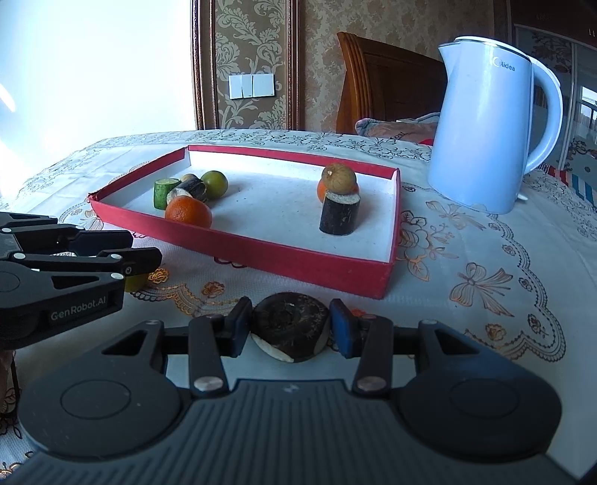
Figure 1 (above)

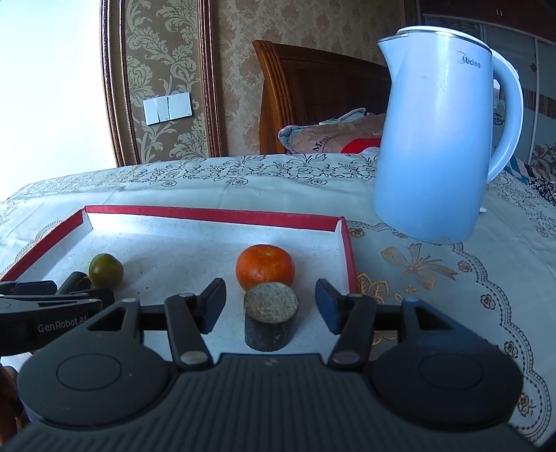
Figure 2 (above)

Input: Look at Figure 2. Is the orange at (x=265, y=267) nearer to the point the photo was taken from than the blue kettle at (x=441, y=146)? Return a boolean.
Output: True
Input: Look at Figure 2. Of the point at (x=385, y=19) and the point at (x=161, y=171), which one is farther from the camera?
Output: The point at (x=385, y=19)
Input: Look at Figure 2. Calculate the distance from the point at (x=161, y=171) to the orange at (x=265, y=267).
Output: 15 inches
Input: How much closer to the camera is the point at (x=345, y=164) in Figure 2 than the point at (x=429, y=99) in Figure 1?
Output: 33 inches
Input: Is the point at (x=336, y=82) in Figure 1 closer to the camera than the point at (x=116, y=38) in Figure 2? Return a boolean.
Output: False
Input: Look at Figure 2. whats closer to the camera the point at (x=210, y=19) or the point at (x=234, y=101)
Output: The point at (x=210, y=19)
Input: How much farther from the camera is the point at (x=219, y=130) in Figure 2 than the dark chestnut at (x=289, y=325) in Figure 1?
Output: 33 inches
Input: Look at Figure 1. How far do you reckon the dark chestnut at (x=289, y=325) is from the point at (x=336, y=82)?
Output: 49 inches
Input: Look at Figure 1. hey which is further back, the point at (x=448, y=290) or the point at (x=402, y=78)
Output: The point at (x=402, y=78)
